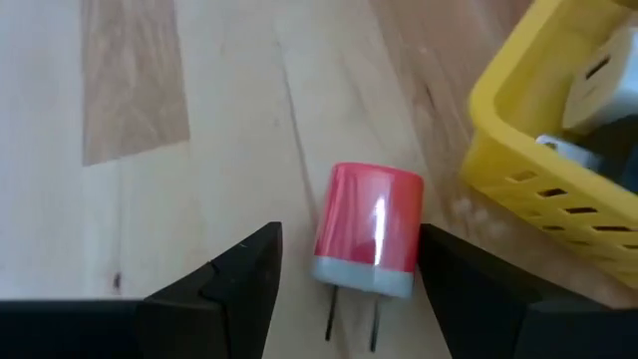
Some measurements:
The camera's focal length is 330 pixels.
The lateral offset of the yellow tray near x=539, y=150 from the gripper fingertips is 1.3 in to the right.
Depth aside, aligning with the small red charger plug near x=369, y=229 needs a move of 0.1 in to the right and 0.5 in up.
